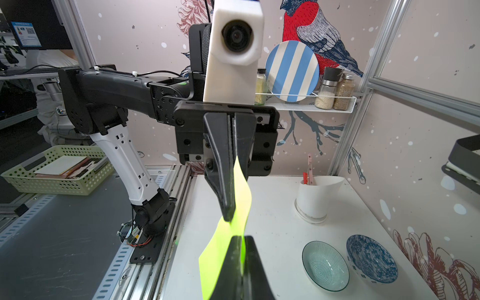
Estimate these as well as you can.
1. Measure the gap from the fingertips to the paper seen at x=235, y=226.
about 1.0 cm
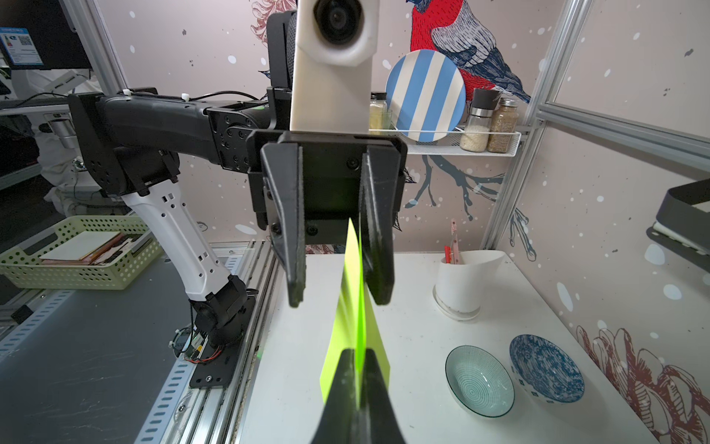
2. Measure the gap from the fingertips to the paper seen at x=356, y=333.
about 1.6 cm
